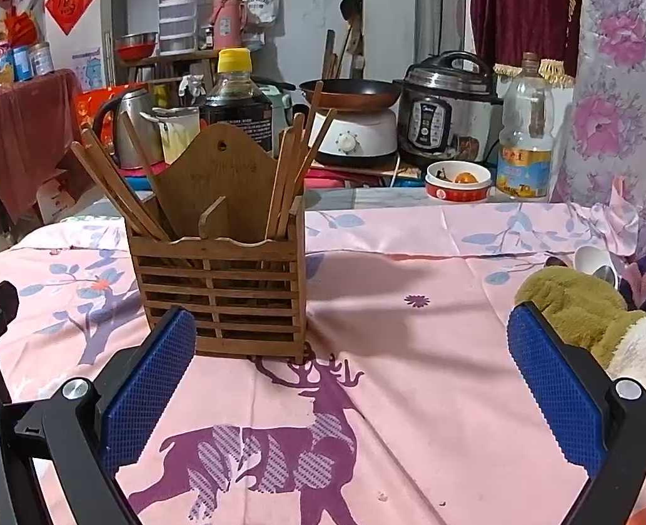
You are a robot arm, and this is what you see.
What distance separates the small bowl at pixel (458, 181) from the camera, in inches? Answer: 26.3in
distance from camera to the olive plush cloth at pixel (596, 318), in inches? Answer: 10.5in
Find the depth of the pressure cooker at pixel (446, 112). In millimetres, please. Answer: 801mm
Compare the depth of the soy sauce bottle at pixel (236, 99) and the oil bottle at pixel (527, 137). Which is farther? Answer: The oil bottle
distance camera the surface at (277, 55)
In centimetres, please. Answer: 216.8cm
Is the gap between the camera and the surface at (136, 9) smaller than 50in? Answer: No
